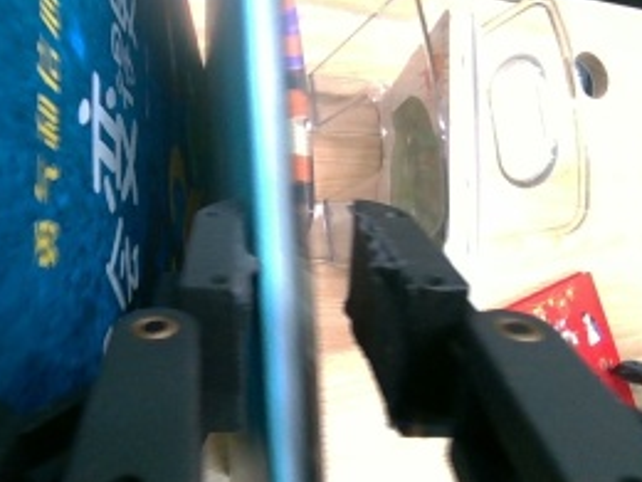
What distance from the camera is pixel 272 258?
0.297 feet

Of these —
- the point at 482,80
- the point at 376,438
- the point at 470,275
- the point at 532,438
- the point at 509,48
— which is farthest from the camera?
the point at 376,438

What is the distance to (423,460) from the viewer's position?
0.408m

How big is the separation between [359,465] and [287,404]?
32.2 centimetres

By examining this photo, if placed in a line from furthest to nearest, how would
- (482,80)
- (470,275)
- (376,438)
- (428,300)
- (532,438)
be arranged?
(376,438), (482,80), (470,275), (428,300), (532,438)

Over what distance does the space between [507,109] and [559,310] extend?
21.4 cm

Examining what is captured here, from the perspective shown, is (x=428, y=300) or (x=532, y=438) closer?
(x=532, y=438)

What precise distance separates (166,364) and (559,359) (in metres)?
0.048

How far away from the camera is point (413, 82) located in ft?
1.176

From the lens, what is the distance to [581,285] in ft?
1.669

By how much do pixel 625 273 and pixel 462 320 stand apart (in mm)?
551

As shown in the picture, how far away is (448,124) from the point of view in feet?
0.976

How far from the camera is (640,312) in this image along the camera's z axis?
22.07 inches

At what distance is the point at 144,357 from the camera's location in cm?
6.5

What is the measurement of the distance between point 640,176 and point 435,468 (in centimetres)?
37.9

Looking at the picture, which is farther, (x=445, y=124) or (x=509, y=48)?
(x=509, y=48)

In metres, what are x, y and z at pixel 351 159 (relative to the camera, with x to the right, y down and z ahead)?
(0.022, -0.063, 0.417)

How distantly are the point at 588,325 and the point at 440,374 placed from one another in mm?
477

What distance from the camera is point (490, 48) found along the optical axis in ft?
1.150

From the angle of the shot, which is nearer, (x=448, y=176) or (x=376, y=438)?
(x=448, y=176)

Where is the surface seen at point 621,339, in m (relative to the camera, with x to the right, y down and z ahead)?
(0.276, 0.092, 0.541)

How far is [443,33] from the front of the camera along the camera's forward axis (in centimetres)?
31.7

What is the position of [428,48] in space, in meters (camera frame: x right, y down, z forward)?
(0.064, -0.117, 0.336)
